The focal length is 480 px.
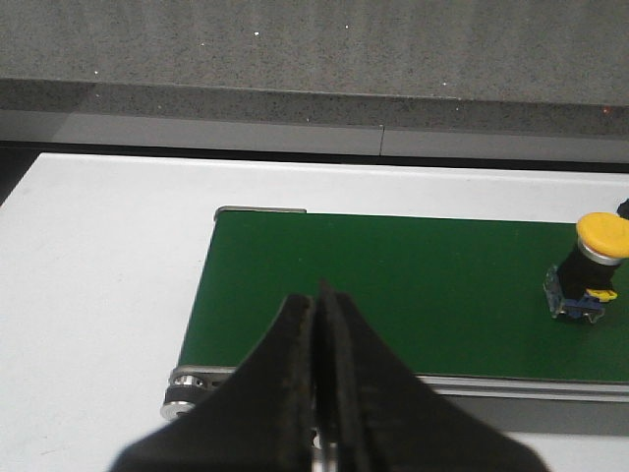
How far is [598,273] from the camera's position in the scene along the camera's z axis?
31.1cm

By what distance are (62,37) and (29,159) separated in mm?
159

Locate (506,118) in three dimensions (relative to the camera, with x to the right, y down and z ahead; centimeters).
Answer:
(21.3, -10.7, 54.1)

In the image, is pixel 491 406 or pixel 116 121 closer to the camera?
pixel 491 406

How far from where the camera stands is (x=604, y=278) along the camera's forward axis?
1.027ft

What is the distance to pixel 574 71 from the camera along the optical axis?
22.75 inches

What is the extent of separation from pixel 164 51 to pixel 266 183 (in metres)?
0.206

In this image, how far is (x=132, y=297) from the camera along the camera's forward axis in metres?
0.426

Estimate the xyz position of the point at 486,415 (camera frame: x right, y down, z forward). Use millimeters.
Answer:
(125, 147, 355)

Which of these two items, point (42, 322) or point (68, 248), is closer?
point (42, 322)

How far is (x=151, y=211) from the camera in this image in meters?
0.512

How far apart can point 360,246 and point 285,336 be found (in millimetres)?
299

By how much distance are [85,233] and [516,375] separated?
1.328 ft

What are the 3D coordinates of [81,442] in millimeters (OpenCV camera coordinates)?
(-161, 157, 334)

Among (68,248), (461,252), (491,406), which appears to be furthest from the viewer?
(68,248)

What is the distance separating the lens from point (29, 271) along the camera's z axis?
0.444 m

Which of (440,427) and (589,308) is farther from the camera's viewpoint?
(589,308)

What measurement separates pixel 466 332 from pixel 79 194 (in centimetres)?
42.3

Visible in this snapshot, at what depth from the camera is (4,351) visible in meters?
0.384

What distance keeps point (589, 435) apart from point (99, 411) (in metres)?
0.351

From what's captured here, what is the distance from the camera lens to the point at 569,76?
566 mm

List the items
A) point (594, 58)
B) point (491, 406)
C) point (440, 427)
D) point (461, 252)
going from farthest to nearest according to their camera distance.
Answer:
point (594, 58), point (461, 252), point (491, 406), point (440, 427)

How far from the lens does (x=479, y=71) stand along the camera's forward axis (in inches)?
22.55
